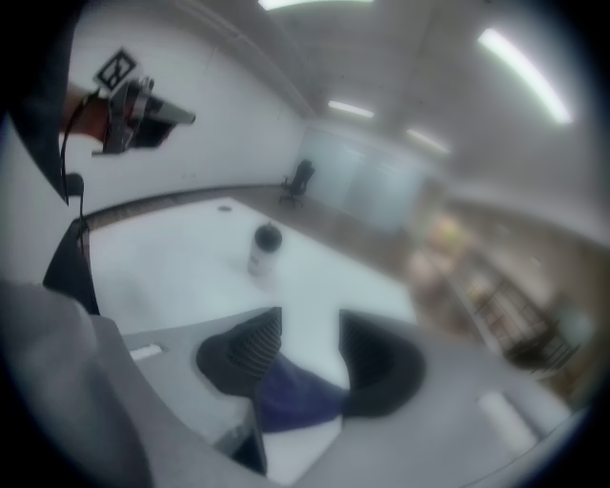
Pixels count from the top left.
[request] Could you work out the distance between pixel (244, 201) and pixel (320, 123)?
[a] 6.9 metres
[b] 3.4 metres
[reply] b
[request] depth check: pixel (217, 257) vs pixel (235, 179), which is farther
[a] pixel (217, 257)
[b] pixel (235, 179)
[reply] b
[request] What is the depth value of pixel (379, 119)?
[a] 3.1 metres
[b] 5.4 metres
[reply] a
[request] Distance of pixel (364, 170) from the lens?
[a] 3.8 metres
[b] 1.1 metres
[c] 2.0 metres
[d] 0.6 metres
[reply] a
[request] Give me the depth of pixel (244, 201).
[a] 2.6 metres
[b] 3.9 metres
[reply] a
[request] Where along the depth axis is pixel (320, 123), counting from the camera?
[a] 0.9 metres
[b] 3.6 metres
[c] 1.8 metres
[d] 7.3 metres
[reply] b
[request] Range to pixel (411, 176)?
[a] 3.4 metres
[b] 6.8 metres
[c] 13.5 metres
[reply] a
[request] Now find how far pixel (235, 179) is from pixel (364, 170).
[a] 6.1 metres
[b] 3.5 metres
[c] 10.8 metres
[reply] b
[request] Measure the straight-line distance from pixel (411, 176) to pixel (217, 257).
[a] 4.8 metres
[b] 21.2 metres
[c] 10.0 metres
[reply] a
